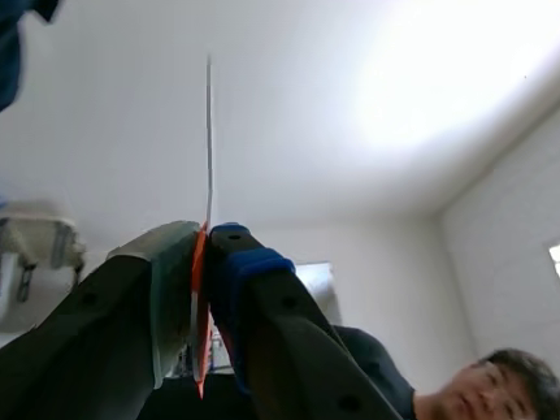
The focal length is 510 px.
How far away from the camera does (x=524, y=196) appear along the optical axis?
2142 millimetres

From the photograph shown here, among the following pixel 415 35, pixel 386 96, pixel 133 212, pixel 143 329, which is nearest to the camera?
pixel 143 329

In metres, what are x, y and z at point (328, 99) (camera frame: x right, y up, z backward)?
(0.154, 0.358, -1.680)

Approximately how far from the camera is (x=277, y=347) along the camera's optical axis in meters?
0.080

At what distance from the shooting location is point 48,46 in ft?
4.234

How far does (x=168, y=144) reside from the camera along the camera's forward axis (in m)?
1.778

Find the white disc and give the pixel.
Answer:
[209, 139]

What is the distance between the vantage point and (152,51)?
53.90 inches

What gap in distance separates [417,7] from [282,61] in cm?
38.8

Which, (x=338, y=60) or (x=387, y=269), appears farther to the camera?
(x=387, y=269)

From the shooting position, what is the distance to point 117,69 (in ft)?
4.624

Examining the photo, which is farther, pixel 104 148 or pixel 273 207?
pixel 273 207

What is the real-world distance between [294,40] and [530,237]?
1344mm

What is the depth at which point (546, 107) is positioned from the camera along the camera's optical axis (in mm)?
1923

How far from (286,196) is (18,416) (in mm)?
2240

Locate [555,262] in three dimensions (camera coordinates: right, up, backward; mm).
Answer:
(1063, -203, -2004)

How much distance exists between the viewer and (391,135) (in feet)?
6.389

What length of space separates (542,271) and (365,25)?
1306 millimetres
